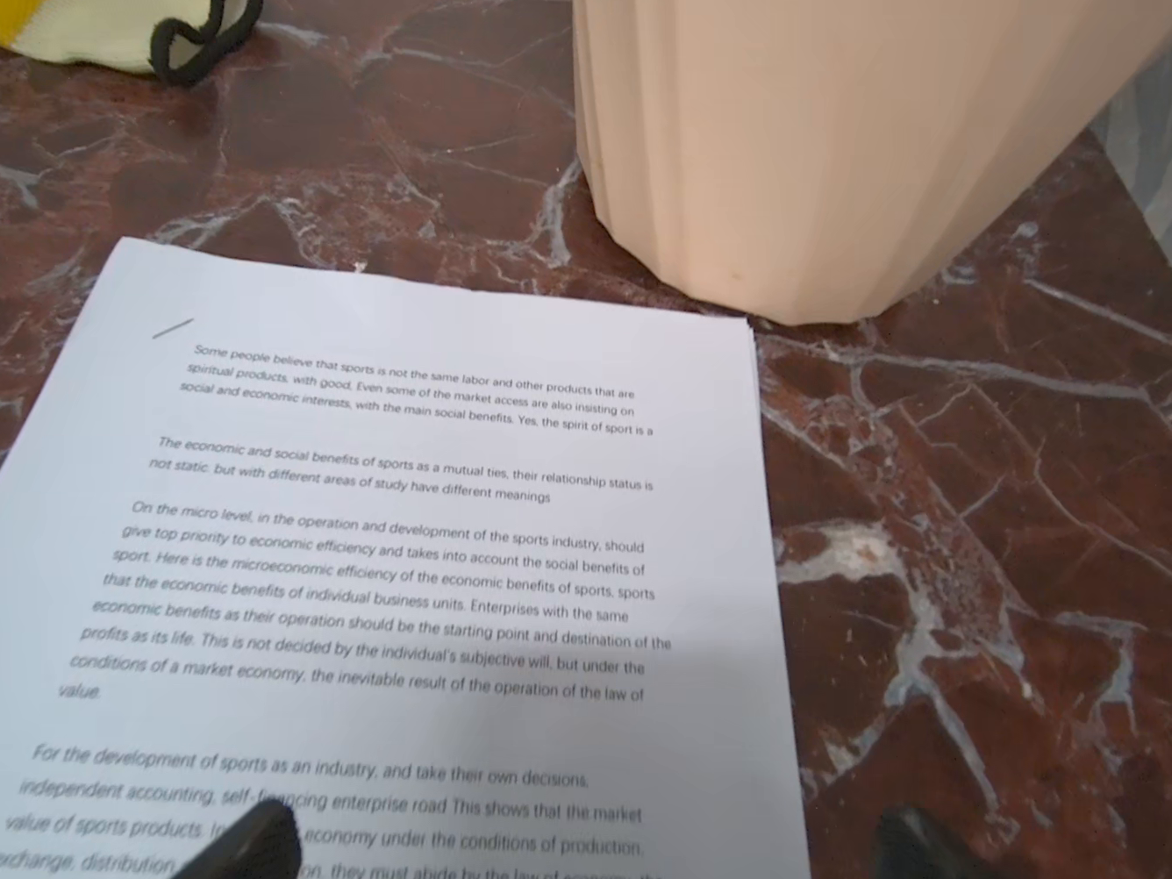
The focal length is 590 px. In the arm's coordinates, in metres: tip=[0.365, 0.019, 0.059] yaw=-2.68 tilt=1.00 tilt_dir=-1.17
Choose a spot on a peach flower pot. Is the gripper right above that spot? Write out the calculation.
Peach flower pot: pixel (853, 123)
Where the gripper would land: (563, 837)
Offset right in the picture ~ 0.061 m
Offset up in the picture ~ 0.141 m
Picture right, in the arm's axes = (cos(yaw), sin(yaw)) = (cos(-2.68), sin(-2.68)) = (-0.895, -0.445)
Picture up, in the arm's axes = (-sin(yaw), cos(yaw)) = (0.445, -0.895)
Move = offset right * picture right + offset up * picture up = 0.061 * (-0.895, -0.445) + 0.141 * (0.445, -0.895) = (0.008, -0.153) m
Target = tip + move = (0.365, 0.019) + (0.008, -0.153) = (0.373, -0.134) m
Distance to move = sqrt(0.008**2 + (-0.153)**2) = 0.153 m
Lined up (within 0.02 m)? 0.153 >= 0.02, so no
